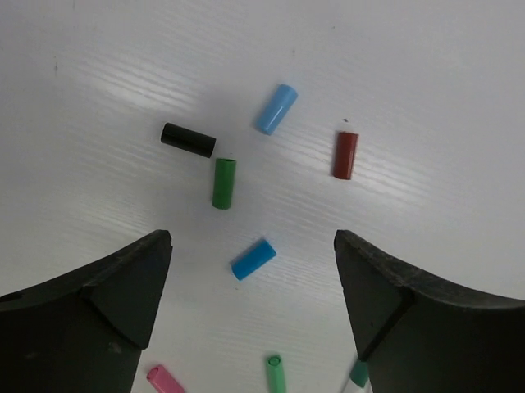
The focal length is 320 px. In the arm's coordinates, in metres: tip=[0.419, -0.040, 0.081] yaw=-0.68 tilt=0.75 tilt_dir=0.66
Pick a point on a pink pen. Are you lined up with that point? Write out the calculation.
Pink pen: at (159, 377)
Spot straight below the gripper: (236, 211)
Offset right in the picture ≈ -0.055 m
Offset up in the picture ≈ -0.116 m
Picture right, in the arm's axes = (cos(yaw), sin(yaw)) = (cos(-0.68), sin(-0.68)) = (0.778, -0.629)
Picture up, in the arm's axes = (-sin(yaw), cos(yaw)) = (0.629, 0.778)
Move = offset right × picture right + offset up × picture up = -0.055 × (0.778, -0.629) + (-0.116) × (0.629, 0.778) = (-0.116, -0.056) m
Goal = tip + move = (0.419, -0.040) + (-0.116, -0.056) = (0.303, -0.096) m
Length of the move = √((-0.116)² + (-0.056)²) = 0.129 m
Lined up (within 0.02 m)? 0.129 ≥ 0.02, so no
